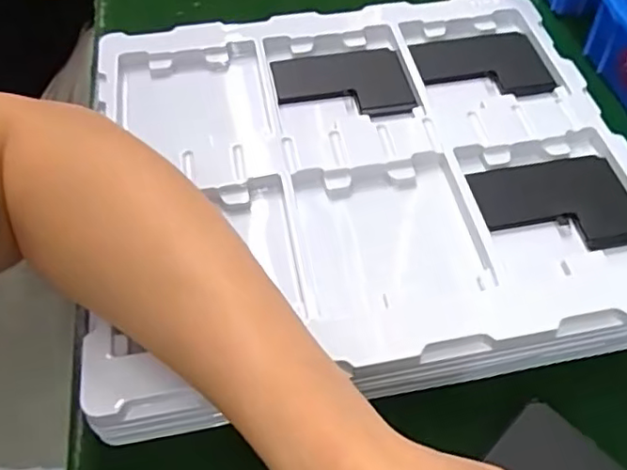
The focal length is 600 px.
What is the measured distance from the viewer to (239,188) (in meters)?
0.348

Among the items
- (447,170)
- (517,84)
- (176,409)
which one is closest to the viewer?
(176,409)

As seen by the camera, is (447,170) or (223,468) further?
(447,170)

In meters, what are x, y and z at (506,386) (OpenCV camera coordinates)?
(0.102, 0.080, 0.311)

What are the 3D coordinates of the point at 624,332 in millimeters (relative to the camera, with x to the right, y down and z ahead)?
(161, 50, 303)

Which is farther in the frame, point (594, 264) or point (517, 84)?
point (517, 84)

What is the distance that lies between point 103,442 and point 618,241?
0.287m

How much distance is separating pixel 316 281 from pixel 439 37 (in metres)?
0.228

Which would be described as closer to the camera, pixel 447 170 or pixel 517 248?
pixel 517 248

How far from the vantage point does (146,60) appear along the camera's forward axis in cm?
41.8

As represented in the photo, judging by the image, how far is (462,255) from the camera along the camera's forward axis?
32.3 cm

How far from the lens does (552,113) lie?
37.9 cm

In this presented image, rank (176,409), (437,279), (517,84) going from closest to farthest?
(176,409)
(437,279)
(517,84)

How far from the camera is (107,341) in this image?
29.3cm

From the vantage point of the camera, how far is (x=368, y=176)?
14.02 inches

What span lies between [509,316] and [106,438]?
0.658ft

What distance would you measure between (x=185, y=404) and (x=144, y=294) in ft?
0.214

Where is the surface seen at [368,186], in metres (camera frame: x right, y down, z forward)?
(0.034, -0.029, 0.356)

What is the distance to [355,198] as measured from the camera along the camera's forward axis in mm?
352

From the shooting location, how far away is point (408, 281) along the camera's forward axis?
0.311 meters

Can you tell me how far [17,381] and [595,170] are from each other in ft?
3.477

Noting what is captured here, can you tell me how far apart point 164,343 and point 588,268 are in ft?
0.721

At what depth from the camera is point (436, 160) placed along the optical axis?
360mm
